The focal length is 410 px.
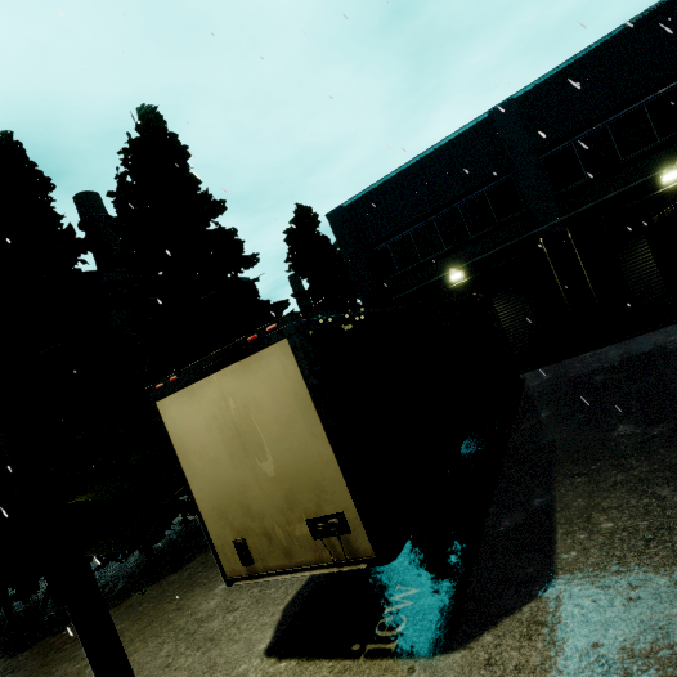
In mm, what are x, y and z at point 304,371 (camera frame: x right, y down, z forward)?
(-322, 331, 3933)

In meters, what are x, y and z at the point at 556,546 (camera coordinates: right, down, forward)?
(2.62, 2.51, 4.69)

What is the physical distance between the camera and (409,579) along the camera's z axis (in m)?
5.27

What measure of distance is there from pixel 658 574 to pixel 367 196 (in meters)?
18.0

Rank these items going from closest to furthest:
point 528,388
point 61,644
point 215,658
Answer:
point 215,658, point 61,644, point 528,388

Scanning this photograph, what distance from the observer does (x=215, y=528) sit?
15.6 feet

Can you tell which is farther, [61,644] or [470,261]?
[470,261]

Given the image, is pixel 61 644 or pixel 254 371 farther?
pixel 61 644

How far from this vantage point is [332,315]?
15.0 ft

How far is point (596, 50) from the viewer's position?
14.8m

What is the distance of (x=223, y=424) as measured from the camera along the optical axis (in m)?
4.49

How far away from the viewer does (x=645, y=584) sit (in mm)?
3593

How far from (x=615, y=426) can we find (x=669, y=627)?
5.14 meters

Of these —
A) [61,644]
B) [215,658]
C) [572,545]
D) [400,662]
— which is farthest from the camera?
[61,644]

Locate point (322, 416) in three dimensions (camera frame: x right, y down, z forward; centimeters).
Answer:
(-15, 76, 390)

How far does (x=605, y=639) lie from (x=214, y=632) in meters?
5.35

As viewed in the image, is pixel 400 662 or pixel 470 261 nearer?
pixel 400 662

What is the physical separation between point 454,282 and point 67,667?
16.7 metres

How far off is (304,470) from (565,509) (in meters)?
3.87

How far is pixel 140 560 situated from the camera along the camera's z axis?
1203cm

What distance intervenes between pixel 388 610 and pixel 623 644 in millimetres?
2564

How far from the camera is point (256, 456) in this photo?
4332 mm

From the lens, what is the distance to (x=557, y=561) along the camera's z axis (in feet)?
14.5
